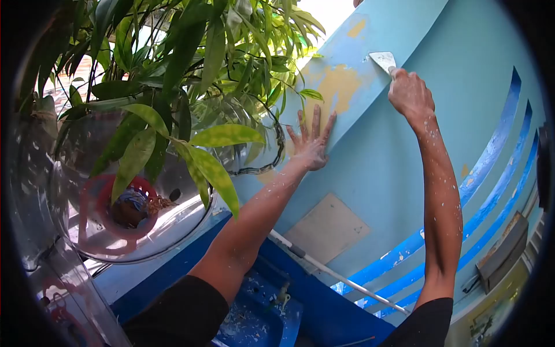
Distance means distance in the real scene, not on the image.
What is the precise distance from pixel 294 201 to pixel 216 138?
56.2 cm

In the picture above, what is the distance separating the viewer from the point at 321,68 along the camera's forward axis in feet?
1.392

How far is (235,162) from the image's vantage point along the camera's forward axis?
156 mm

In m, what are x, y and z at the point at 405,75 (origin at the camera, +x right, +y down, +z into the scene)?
(0.227, -0.167, 0.227)

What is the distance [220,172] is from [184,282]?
0.164 m

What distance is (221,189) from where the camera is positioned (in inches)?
4.02

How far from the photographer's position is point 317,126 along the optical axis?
46.0cm

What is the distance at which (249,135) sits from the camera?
13.3cm

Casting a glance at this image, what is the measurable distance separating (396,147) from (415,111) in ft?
0.982

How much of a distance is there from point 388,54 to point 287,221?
0.659 metres

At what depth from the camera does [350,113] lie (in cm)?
43.1

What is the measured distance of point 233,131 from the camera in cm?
12.6

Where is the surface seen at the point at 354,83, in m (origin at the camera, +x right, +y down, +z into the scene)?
(0.200, -0.225, 0.407)

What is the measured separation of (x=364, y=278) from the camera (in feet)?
2.148

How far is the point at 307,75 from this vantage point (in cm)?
44.1

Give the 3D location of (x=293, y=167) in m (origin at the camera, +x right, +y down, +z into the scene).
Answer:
(0.028, -0.001, 0.368)
